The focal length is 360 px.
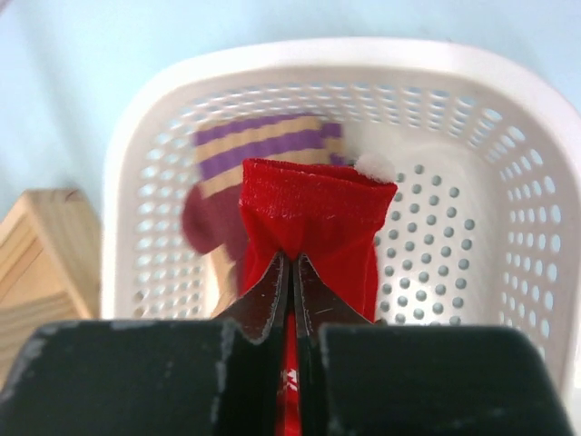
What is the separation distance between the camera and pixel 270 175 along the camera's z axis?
14.3 cm

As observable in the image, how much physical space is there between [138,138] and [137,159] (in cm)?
1.3

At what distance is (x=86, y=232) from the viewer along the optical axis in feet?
1.04

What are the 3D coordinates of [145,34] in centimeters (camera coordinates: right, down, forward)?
(-12.7, -15.8, 29.8)

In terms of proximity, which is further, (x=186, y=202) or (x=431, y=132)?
(x=186, y=202)

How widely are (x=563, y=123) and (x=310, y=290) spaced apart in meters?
0.10

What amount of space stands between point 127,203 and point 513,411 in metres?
0.22

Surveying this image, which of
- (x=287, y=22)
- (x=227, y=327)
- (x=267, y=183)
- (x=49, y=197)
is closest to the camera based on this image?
(x=227, y=327)

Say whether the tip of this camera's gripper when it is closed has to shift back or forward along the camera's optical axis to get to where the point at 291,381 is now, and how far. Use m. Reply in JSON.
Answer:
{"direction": "back", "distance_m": 0.035}

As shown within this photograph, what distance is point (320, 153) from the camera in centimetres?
19.8

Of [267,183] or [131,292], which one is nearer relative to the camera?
[267,183]

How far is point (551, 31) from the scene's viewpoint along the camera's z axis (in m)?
0.18

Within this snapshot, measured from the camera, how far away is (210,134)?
8.32 inches

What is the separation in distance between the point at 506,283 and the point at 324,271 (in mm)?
100

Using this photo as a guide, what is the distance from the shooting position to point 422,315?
8.51 inches

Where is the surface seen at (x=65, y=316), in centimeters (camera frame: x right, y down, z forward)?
(-18.0, 7.5, 27.7)

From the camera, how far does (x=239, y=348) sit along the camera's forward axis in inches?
1.54

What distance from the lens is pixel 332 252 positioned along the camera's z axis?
15.8 centimetres

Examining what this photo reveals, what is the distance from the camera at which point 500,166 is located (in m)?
0.17

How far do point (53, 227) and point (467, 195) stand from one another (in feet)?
1.05

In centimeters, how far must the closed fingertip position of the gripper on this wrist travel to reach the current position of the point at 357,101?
9.0

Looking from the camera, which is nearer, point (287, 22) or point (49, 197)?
point (287, 22)

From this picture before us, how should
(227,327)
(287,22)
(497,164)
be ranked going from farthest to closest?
(287,22)
(497,164)
(227,327)

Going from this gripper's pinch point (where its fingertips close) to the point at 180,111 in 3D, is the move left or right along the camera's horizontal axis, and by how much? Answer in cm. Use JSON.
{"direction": "left", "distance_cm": 6.3}

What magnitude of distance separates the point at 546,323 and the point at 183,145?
209mm

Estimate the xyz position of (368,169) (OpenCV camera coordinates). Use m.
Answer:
(0.032, -0.023, 0.157)

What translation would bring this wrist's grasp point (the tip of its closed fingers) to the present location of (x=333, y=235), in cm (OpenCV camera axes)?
(1.8, -1.0, 0.5)
